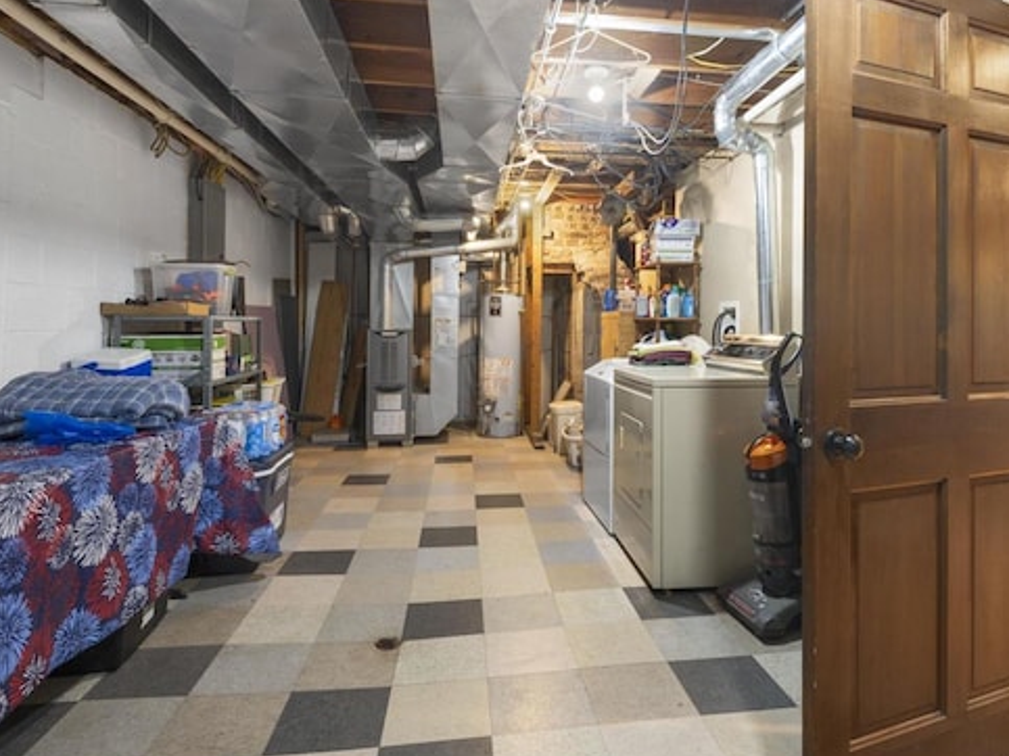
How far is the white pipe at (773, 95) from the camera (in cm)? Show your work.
Edges: (745, 122), (805, 74)
True size ≈ 40.4 cm
Apparent size = sqrt((805 - 745)^2 + (122 - 74)^2) = 77 px
Focal length ≈ 610 px
Depth = focal length * true size / apparent size = 610 * 40.4 / 77 = 320.1 cm
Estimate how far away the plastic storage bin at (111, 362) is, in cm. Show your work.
Edges: (69, 362), (153, 365)
True size ≈ 37.9 cm
Apparent size = sqrt((153 - 69)^2 + (365 - 362)^2) = 84 px
Depth = focal length * true size / apparent size = 610 * 37.9 / 84 = 275.2 cm
